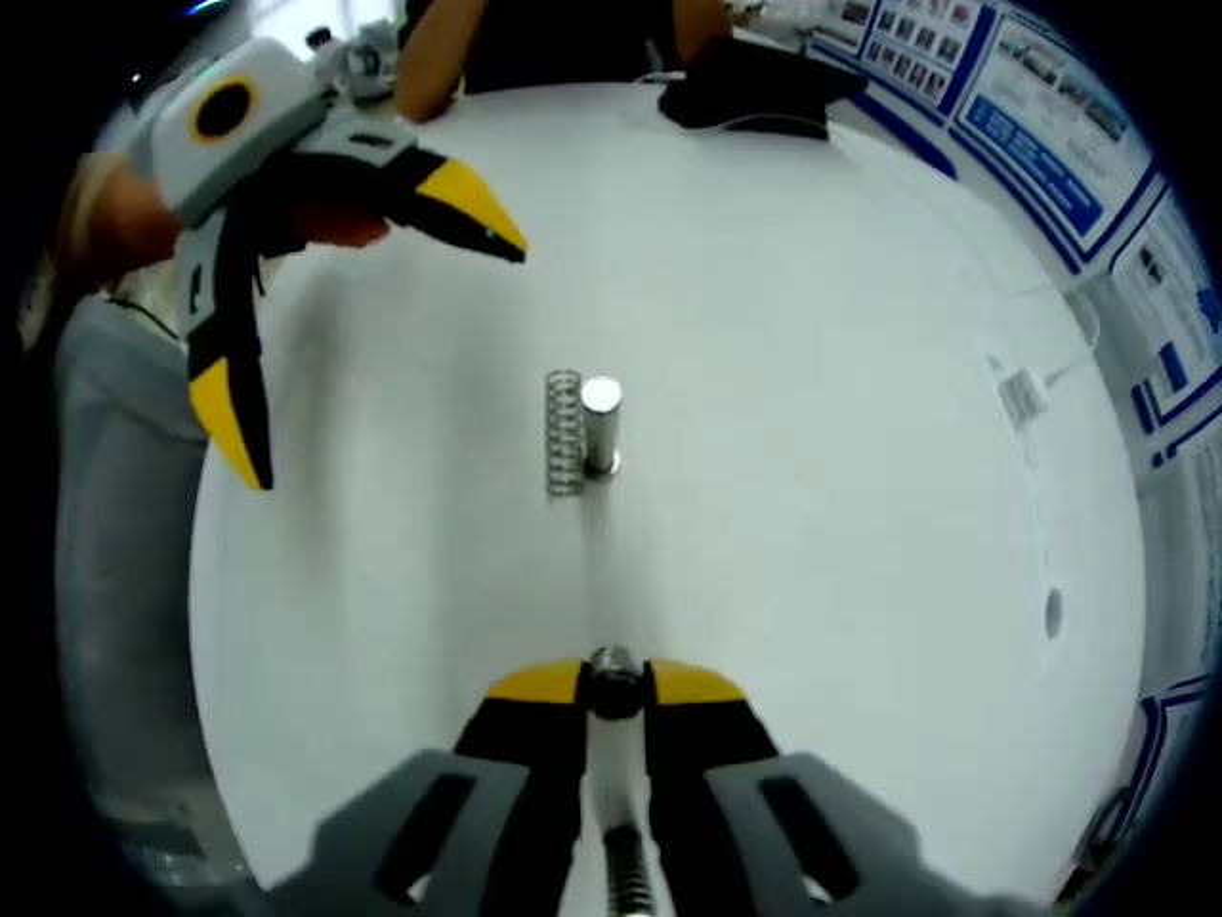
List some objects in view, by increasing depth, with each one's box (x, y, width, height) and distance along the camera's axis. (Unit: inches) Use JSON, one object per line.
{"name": "silver metal cylinder", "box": [580, 376, 42, 102], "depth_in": 4.4}
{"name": "metal coil spring", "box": [544, 371, 40, 126], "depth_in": 6.5}

